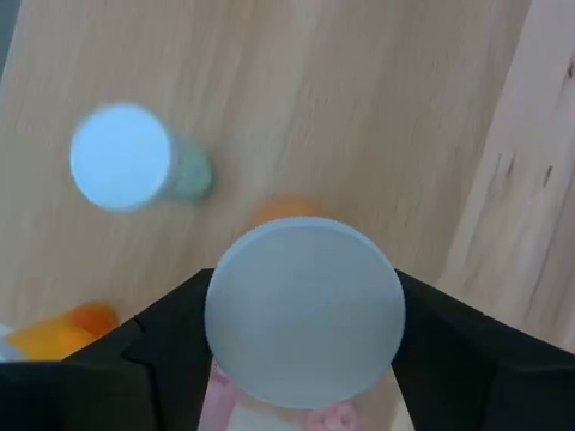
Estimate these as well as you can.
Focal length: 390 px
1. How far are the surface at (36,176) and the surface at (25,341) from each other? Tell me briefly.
The distance is about 7.3 centimetres.
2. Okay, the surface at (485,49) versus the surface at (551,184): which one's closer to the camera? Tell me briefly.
That's the surface at (485,49).
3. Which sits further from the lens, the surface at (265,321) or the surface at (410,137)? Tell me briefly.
The surface at (410,137), I'd say.
